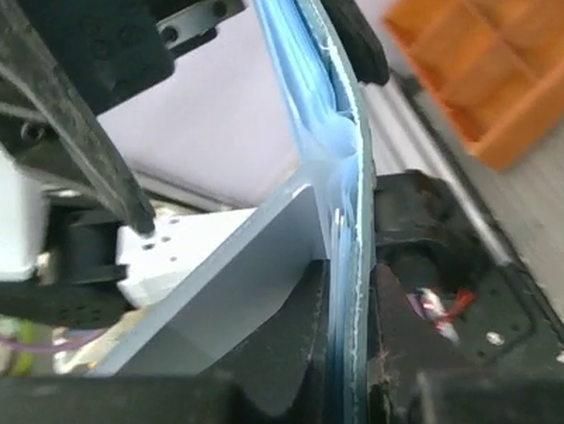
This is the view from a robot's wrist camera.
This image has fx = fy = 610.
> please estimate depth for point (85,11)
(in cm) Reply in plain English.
From where the picture was taken, point (85,11) is about 19.2 cm away.
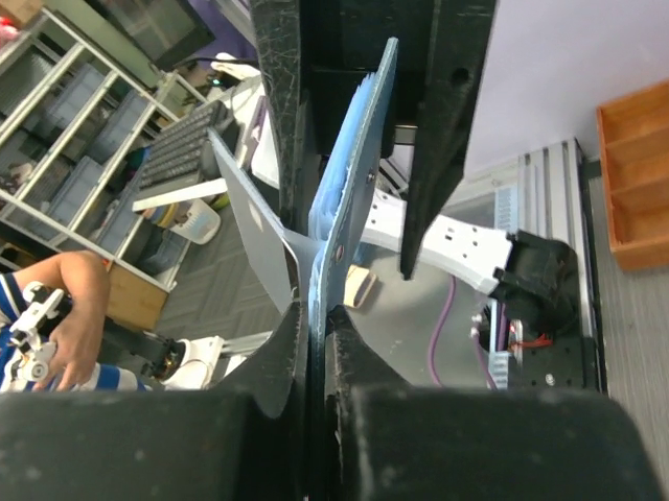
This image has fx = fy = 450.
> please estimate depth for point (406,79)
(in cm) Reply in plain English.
From where the picture was taken, point (406,79) is about 19.5 cm away.
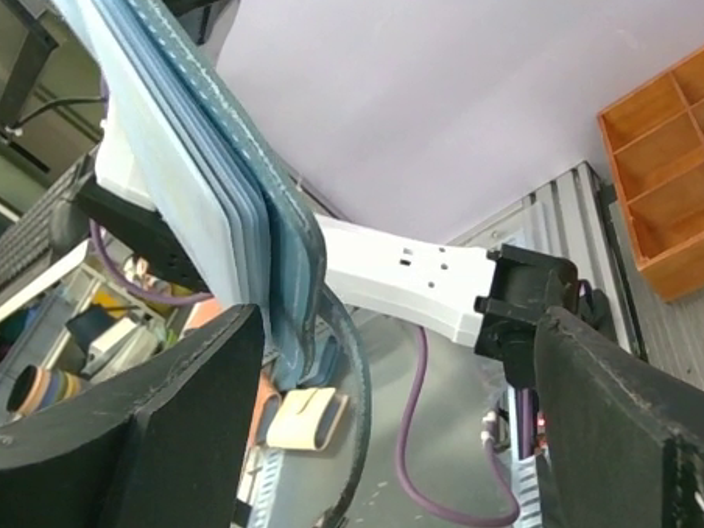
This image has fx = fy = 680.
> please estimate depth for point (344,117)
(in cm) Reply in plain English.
From where the picture was taken, point (344,117) is about 78.3 cm away.
